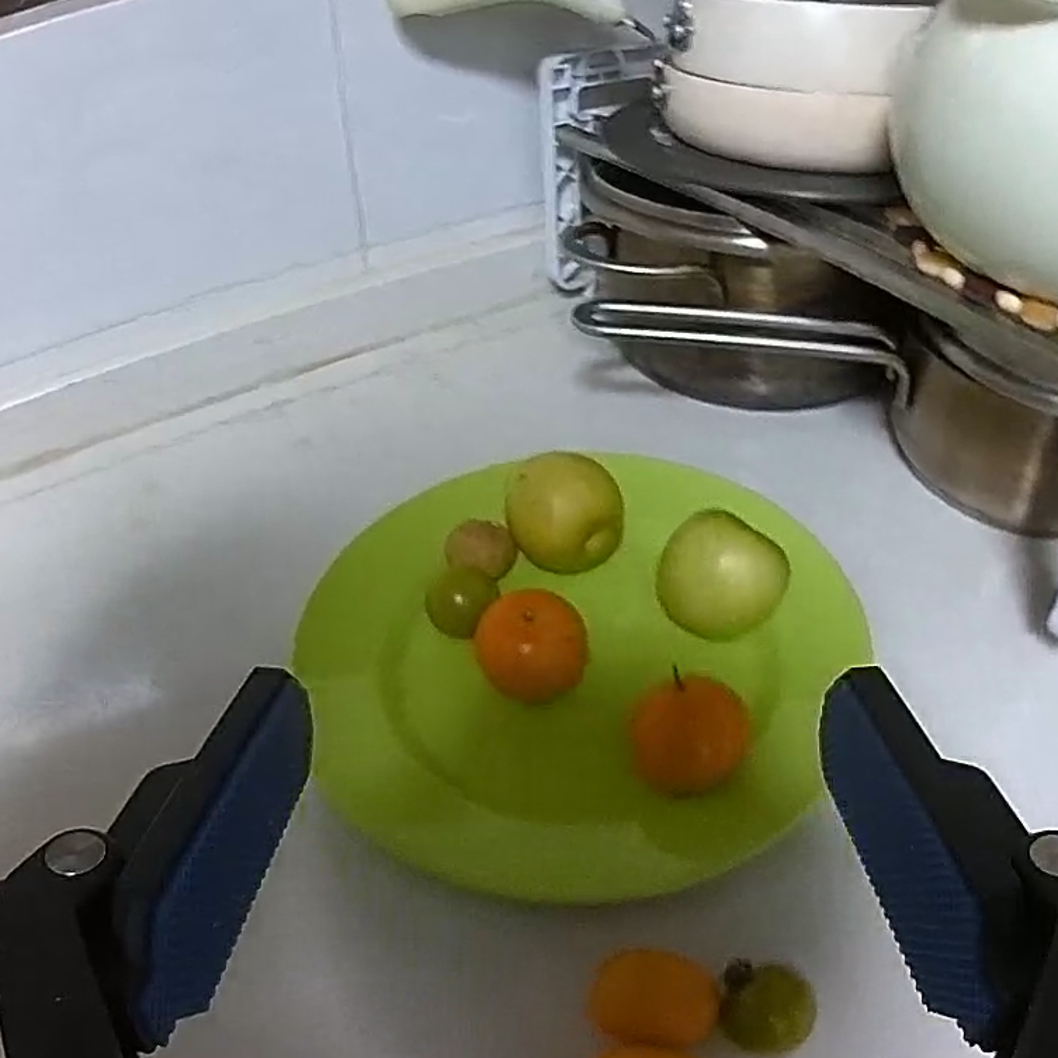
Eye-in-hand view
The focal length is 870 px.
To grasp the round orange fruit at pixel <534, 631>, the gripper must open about 4cm.
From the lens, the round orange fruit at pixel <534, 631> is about 30cm away.
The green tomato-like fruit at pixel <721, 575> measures 5cm across.
